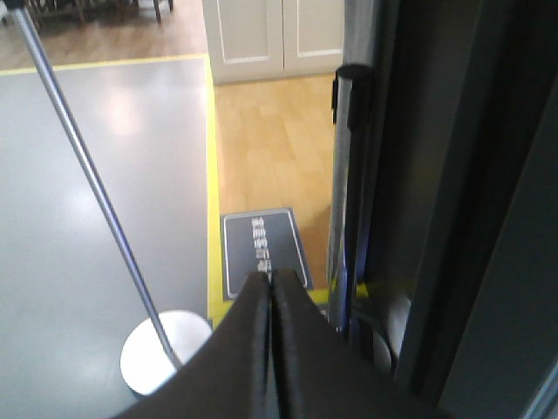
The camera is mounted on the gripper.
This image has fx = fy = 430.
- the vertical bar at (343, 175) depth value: 0.882 meters
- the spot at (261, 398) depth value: 0.064 meters
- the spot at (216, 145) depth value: 2.271 meters
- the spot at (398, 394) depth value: 0.062 meters
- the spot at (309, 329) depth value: 0.085 meters
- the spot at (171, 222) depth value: 1.798 meters
